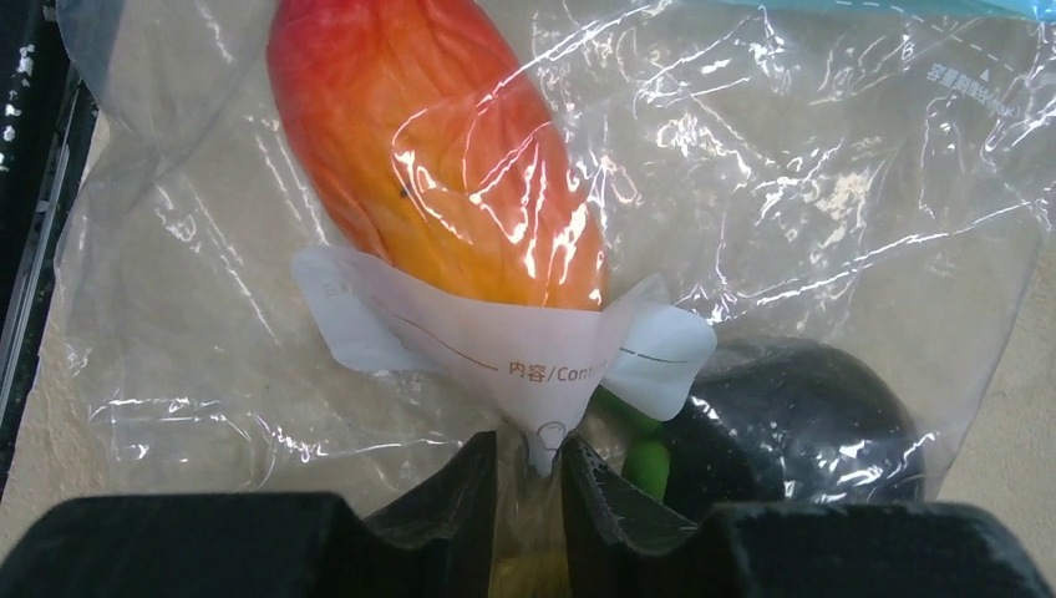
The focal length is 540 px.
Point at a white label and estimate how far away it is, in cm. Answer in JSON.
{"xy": [529, 355], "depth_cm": 11.0}
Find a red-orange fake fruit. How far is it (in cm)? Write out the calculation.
Pixel: (427, 143)
Endpoints: (327, 211), (544, 103)
Size in pixels = sqrt((544 - 327)**2 + (211 - 103)**2) = 242 px
Physical size ~ 5.2 cm
Depth = focal length * physical size / size in pixels = 540 * 5.2 / 242 = 11.6 cm
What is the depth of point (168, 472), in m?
0.160
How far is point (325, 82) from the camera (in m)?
0.105
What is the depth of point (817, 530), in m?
0.034
